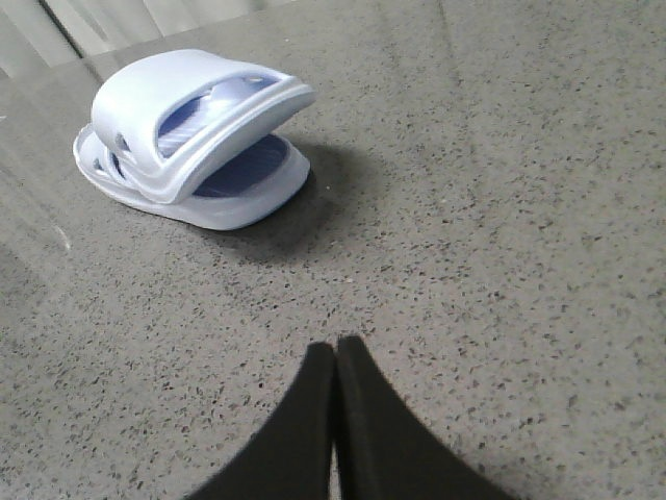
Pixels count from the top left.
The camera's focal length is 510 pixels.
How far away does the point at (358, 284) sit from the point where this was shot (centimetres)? 24.2
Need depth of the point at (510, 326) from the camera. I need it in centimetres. 19.5
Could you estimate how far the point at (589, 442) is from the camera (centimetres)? 15.6
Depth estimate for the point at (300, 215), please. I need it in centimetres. 30.3
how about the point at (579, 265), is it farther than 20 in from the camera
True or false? false
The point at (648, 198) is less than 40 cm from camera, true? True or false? true
